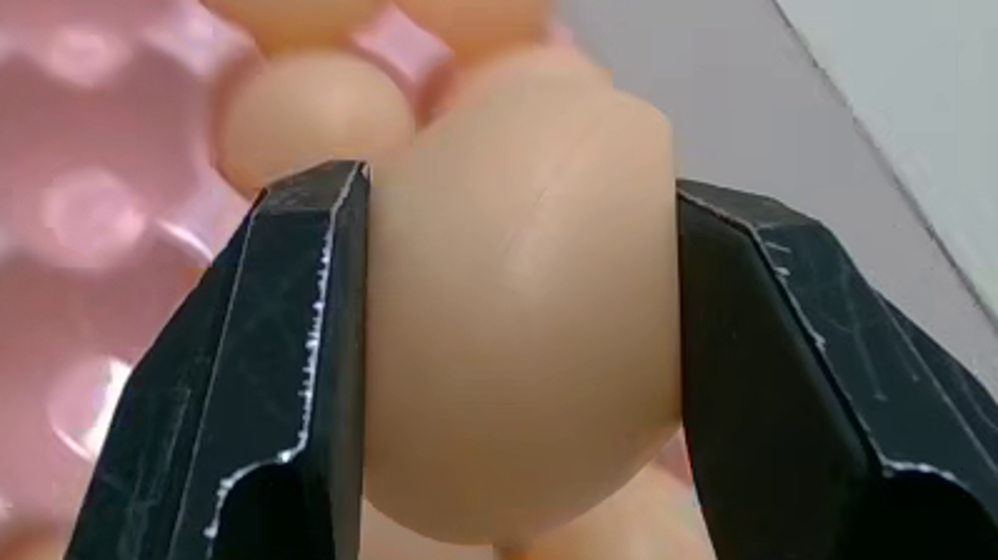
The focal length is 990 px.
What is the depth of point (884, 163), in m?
0.295
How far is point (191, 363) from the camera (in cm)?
6.6
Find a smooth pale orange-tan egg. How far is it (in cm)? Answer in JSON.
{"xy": [521, 341], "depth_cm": 8.4}
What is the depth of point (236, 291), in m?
0.070
